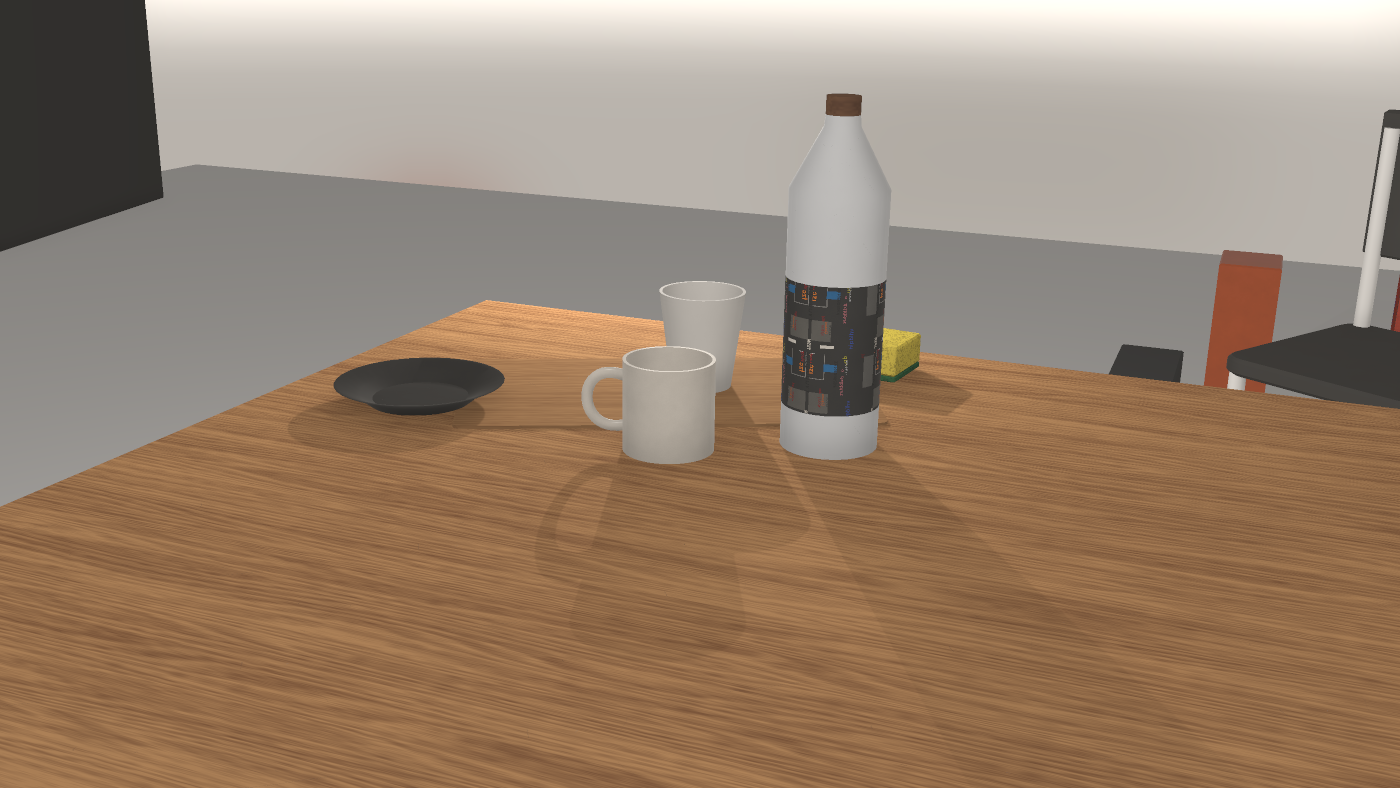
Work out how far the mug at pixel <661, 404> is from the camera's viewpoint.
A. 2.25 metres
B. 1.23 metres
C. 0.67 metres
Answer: B
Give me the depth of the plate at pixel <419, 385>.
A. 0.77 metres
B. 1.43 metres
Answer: B
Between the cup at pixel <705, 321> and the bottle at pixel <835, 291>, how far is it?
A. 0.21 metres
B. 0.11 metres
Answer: A
